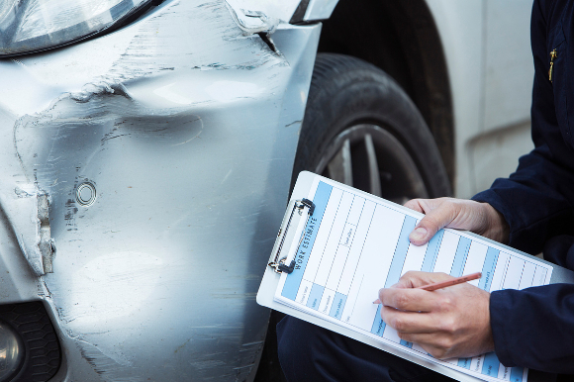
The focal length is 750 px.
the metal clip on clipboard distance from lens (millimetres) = 951
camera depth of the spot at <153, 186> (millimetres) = 932
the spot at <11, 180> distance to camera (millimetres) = 874
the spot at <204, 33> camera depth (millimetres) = 958
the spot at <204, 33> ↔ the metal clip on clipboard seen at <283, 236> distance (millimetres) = 278
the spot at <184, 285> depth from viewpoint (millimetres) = 946
